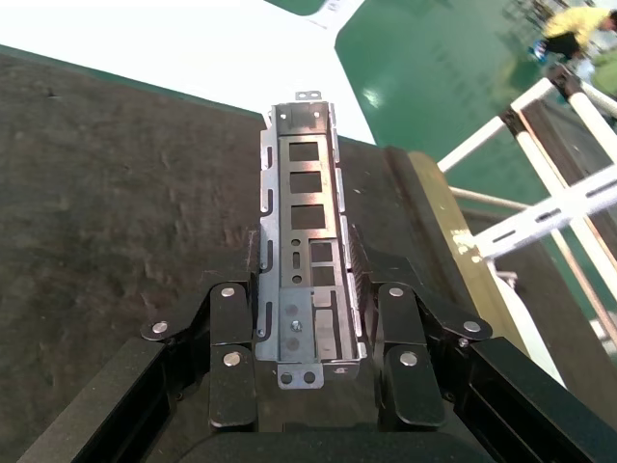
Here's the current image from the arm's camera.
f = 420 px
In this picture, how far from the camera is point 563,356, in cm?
About 113.0 cm
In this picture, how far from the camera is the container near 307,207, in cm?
About 16.8 cm
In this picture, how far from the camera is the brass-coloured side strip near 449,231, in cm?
About 33.2 cm
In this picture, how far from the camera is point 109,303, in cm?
About 16.3 cm
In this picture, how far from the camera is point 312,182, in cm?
About 17.4 cm
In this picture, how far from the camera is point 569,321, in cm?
About 125.6 cm
